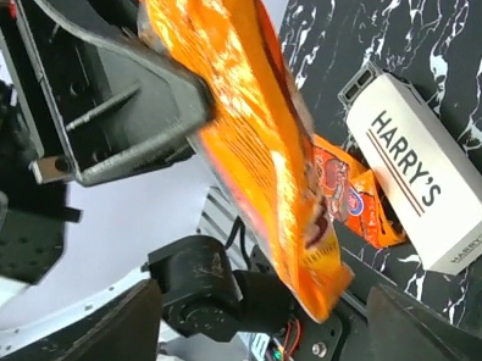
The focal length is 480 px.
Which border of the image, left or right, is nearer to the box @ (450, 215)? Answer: right
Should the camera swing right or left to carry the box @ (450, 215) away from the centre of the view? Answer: left
